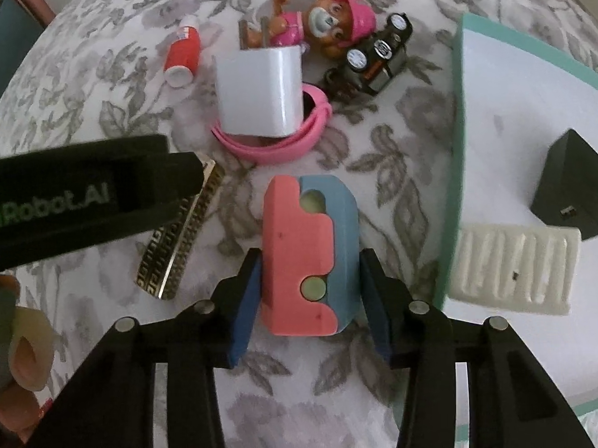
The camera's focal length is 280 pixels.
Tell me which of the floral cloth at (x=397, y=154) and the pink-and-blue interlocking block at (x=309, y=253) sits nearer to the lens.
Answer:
Should be the pink-and-blue interlocking block.
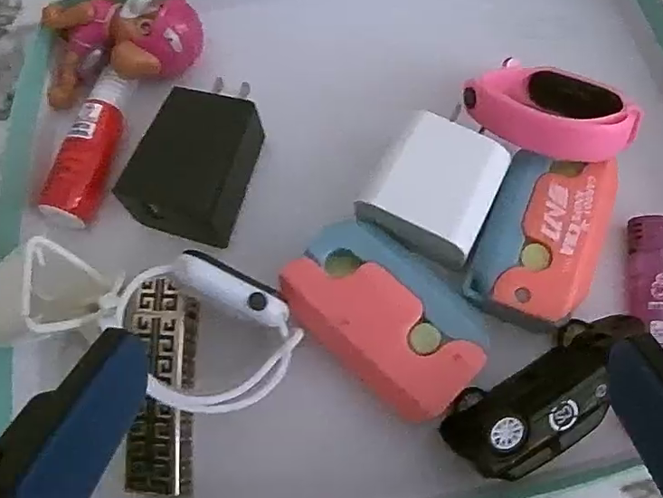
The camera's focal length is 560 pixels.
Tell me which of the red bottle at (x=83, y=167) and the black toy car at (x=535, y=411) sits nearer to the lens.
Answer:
Should be the black toy car.
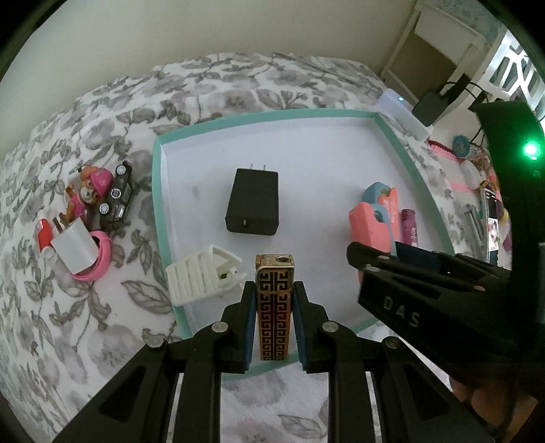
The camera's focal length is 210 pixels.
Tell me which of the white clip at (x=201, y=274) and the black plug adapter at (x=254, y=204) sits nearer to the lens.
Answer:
Should be the white clip.
